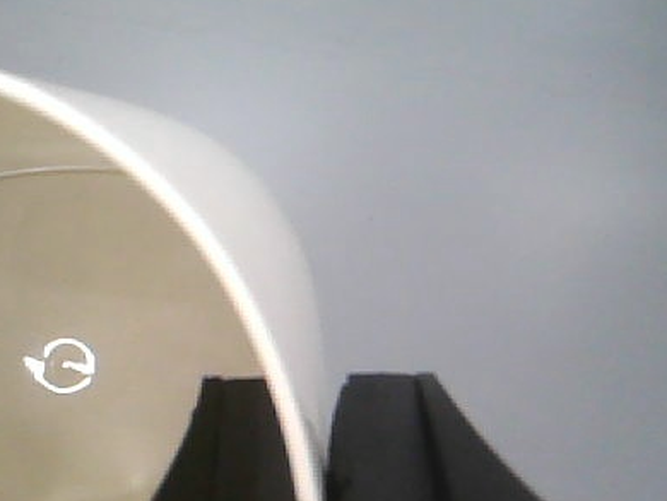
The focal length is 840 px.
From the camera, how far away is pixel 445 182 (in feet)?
4.620

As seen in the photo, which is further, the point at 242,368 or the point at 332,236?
the point at 332,236

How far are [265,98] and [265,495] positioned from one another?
144.6 centimetres

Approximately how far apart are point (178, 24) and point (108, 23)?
0.135m

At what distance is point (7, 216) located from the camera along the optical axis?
0.171 m

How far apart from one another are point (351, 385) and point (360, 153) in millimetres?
1341

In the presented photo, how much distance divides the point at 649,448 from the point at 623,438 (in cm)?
3.4

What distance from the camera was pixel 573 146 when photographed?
145.3 centimetres

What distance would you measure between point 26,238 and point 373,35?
145.8cm

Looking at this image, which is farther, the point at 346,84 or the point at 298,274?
the point at 346,84

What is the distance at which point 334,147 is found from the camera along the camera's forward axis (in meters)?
1.448

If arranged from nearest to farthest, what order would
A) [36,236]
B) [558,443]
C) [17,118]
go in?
1. [17,118]
2. [36,236]
3. [558,443]

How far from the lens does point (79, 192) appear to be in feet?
0.565

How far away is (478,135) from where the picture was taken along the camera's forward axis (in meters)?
1.464

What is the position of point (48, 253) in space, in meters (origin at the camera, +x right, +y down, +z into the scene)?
(-0.060, 0.001, 0.177)

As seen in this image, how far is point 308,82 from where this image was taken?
1.519 metres

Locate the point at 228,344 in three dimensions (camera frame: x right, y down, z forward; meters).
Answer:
(-0.022, 0.019, 0.176)

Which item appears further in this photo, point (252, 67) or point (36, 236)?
point (252, 67)

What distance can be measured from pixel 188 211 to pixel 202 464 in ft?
0.096

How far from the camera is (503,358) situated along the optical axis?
1237mm

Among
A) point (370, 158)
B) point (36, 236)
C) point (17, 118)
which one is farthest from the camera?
point (370, 158)

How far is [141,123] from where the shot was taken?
11.9cm

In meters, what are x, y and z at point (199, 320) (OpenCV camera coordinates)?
(-0.028, 0.015, 0.178)
